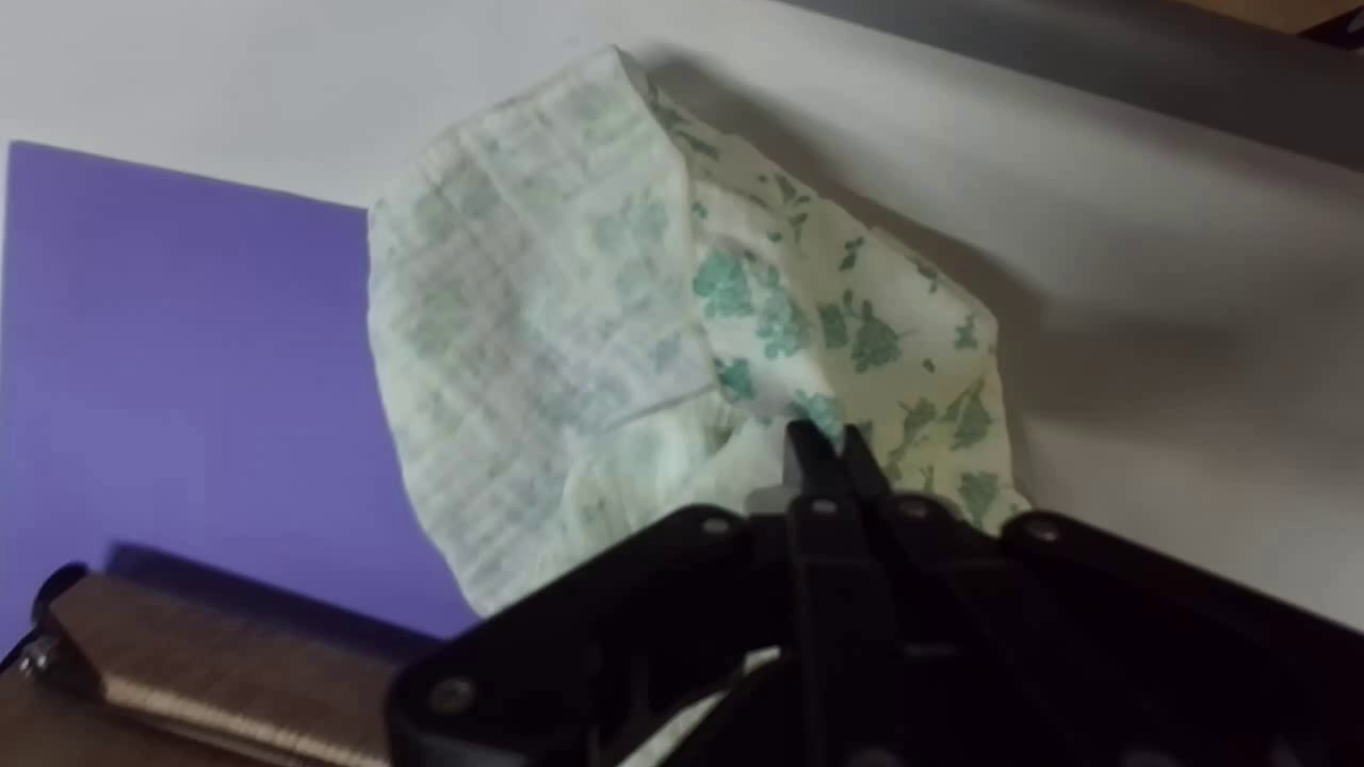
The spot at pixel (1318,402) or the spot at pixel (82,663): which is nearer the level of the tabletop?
spot at pixel (1318,402)

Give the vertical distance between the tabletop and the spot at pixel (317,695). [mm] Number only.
32

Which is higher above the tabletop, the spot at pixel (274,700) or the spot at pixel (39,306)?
spot at pixel (274,700)

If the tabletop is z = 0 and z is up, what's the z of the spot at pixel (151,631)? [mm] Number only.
30

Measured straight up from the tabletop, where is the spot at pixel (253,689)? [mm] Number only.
37

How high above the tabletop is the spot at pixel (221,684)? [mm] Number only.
39

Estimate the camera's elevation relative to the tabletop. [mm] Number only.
248

